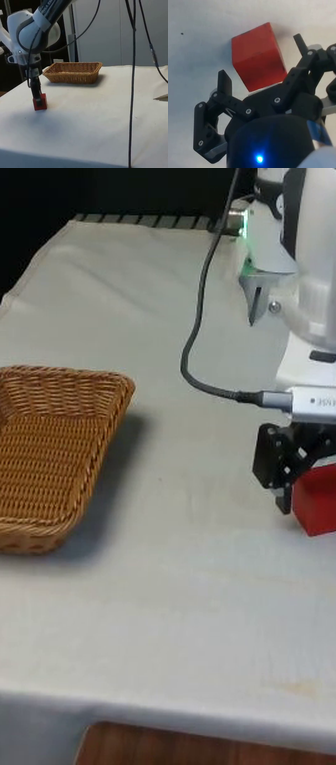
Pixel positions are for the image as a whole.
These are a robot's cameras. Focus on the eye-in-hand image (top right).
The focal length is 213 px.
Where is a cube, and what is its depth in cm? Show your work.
Location: (258, 57)
Endpoints: (233, 66), (279, 50)
Span in pixels = sqrt((279 - 233)**2 + (66 - 50)**2) = 49 px
Actual span ~ 5.0 cm
Distance from the camera = focal length * actual span / span in pixels = 213 * 5.0 / 49 = 21.7 cm
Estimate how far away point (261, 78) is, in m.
0.236
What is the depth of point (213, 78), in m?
0.306
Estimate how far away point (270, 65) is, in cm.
22.4
